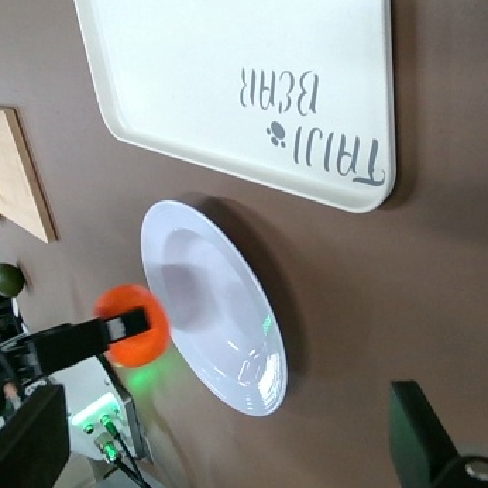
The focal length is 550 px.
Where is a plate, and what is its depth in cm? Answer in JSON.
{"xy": [222, 308], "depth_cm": 53.7}
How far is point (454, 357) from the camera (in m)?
0.34
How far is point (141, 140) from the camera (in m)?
0.55
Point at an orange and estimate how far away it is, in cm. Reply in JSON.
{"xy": [137, 350], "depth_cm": 55.3}
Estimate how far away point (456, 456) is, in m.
0.11
